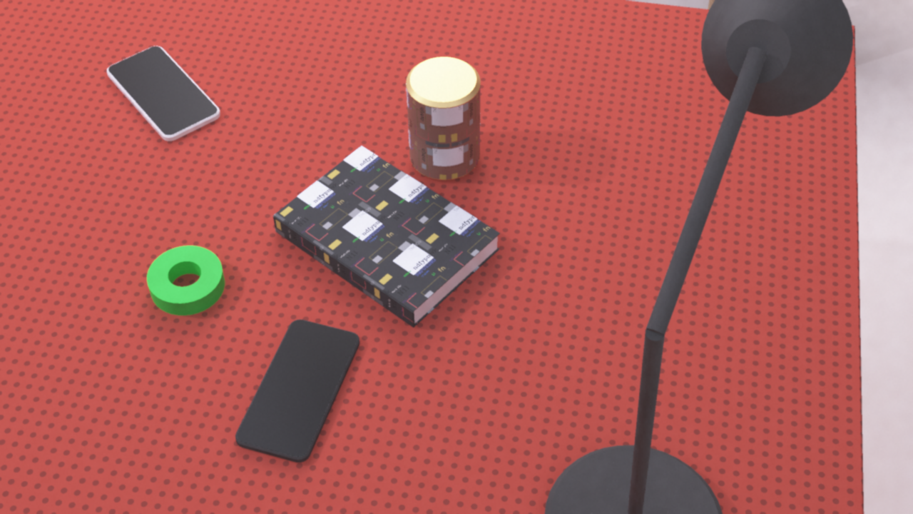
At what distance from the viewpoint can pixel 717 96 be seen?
4.652ft

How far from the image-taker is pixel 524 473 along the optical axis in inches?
43.79

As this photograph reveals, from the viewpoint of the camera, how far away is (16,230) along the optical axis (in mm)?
1298

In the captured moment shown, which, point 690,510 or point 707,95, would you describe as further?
point 707,95

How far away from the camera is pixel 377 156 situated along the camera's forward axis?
1327 mm

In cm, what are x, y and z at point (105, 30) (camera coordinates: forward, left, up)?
(149.9, 40.9, 26.4)

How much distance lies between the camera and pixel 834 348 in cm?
119.5

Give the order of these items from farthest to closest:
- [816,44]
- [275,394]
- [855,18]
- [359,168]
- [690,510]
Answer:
[855,18]
[359,168]
[275,394]
[690,510]
[816,44]

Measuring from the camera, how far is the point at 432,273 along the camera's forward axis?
1.226 m

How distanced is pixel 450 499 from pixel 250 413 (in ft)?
0.645

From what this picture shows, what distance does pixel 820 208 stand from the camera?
1.309 metres

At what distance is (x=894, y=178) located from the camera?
7.576ft

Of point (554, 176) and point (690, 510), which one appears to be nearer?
point (690, 510)

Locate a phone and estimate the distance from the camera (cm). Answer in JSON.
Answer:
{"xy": [298, 391], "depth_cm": 116.0}

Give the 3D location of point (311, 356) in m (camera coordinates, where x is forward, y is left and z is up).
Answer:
(1.184, 0.134, -0.092)

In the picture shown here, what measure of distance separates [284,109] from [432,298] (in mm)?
322

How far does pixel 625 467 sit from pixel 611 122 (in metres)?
0.441

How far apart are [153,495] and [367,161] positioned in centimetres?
41.0
